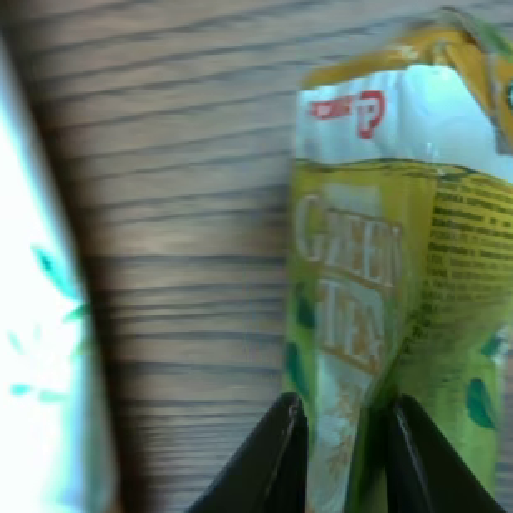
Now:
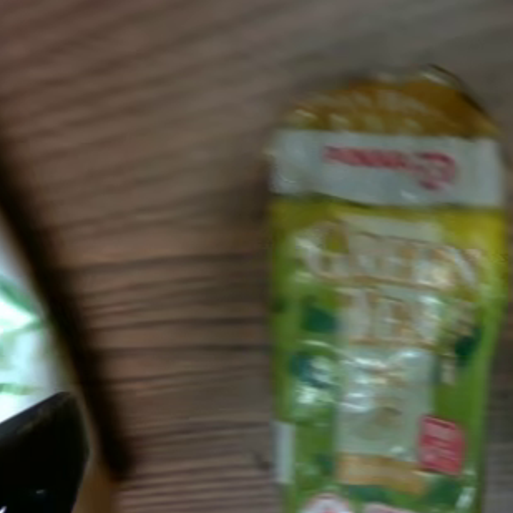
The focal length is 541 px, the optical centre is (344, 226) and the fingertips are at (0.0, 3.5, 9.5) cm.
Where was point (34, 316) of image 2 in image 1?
[74, 303]
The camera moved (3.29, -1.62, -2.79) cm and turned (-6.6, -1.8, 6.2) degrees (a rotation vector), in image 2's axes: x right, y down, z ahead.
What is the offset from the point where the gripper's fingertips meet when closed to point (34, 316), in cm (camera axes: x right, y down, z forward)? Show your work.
Match in image 1: (74, 303)
Lens distortion: small
With the camera's turn undone = (74, 303) rotated by (6.6, 1.8, -6.2) degrees = (104, 267)
Parallax in x = 104 - 34 = 70 px
Pixels from centre = 104 - 344 = -240 px
Depth = (focal length × move right - pixels from centre × move ahead) / parallax = (541 × 3.29 - (-240) × (-2.79)) / 70 = (1779.89 - 669.6) / 70 = 1110.29 / 70 = 15.9 cm
Right of the camera = (x - centre x) × depth / focal length = (34 - 344) × 15.9 / 541 = -9.1 cm
Down from the camera = (y - centre y) × depth / focal length = (316 - 226) × 15.9 / 541 = 2.6 cm
Offset = (right, down, depth) - fingertips = (-9.1, 2.6, 15.9) - (0.0, 3.5, 9.5) = (-9.1, -0.9, 6.4) cm
Is that point where the fingertips would close? no
